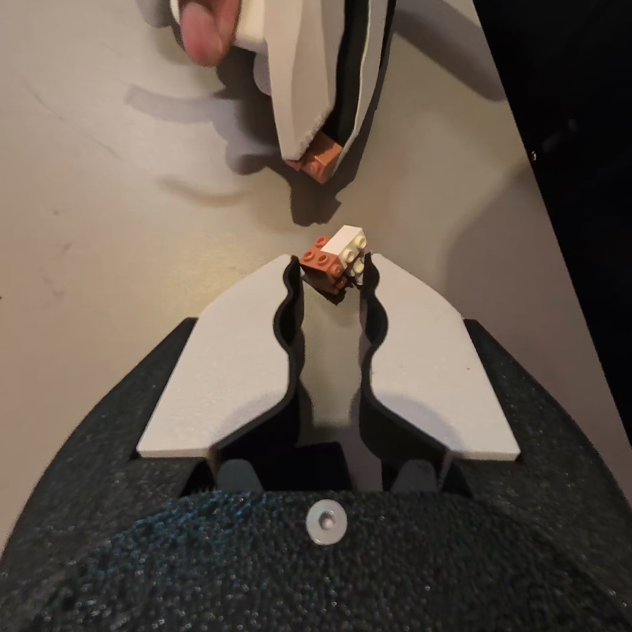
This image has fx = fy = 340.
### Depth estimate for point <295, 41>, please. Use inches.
Estimated at 3.7 inches.

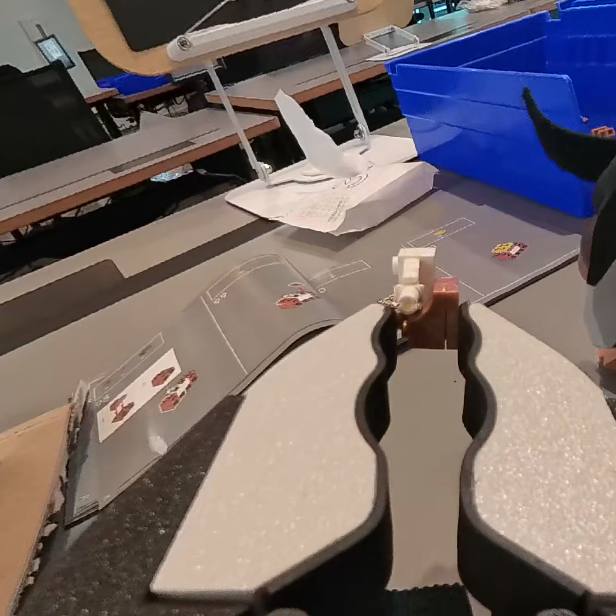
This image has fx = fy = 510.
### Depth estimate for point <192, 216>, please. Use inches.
Estimated at 25.9 inches.

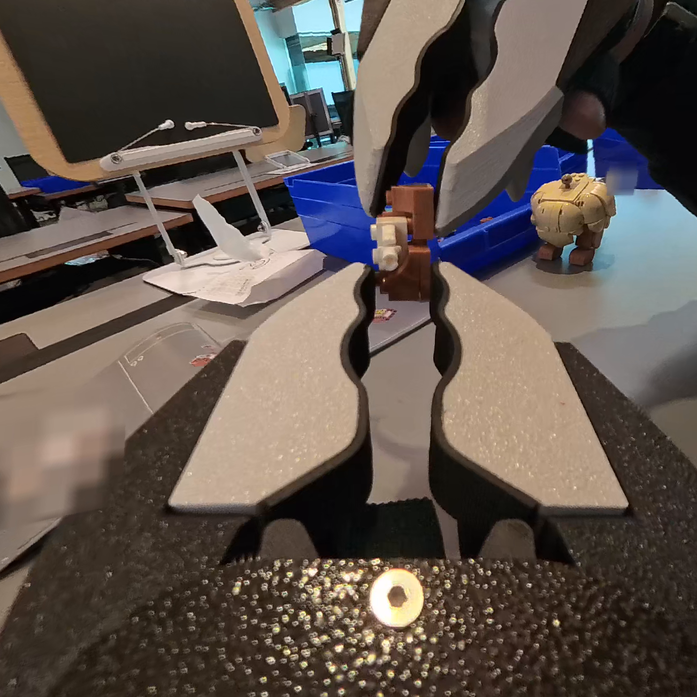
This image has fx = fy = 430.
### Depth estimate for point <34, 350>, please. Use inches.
Estimated at 19.5 inches.

